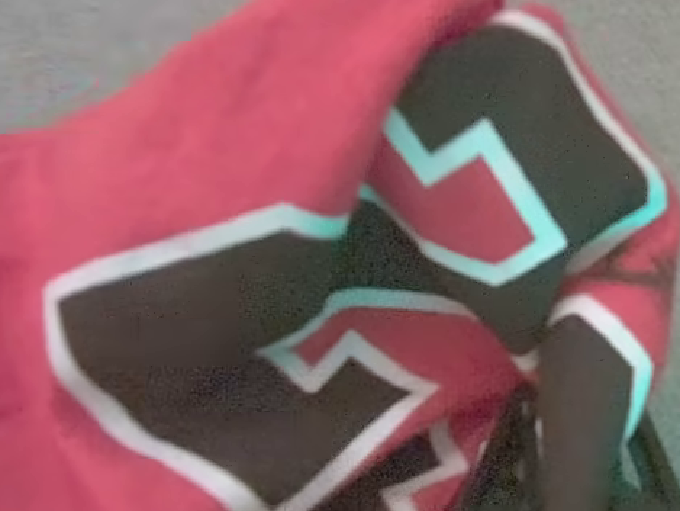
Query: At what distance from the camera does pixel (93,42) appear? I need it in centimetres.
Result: 20.2 centimetres.
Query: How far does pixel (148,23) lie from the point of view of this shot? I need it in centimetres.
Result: 20.5 centimetres.
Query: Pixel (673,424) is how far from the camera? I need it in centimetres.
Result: 12.1 centimetres.
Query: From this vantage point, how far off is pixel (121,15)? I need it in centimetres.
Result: 20.9 centimetres.
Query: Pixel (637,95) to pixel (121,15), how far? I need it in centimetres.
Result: 13.2 centimetres.
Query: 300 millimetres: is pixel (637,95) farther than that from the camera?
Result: Nope.
